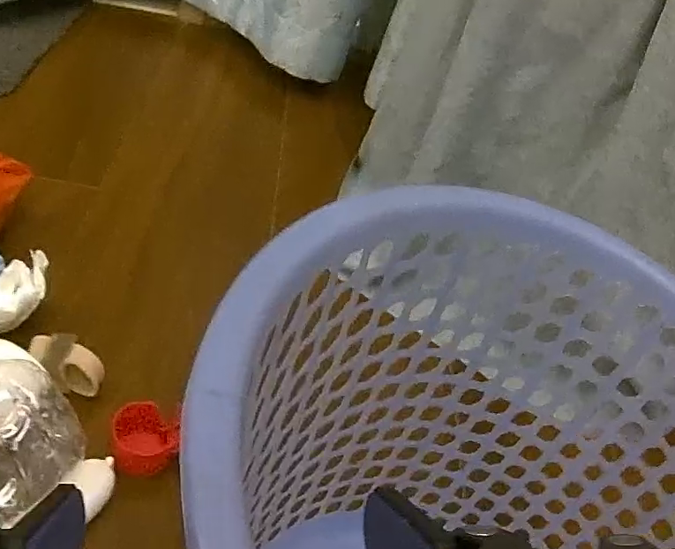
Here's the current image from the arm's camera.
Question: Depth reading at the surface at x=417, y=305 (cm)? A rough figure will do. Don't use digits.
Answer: twenty-four centimetres

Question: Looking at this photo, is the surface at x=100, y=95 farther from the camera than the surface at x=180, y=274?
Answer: yes

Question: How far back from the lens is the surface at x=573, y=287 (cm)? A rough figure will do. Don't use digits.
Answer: twenty-four centimetres

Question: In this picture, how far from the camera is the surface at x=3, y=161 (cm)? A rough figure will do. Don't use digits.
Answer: forty-one centimetres

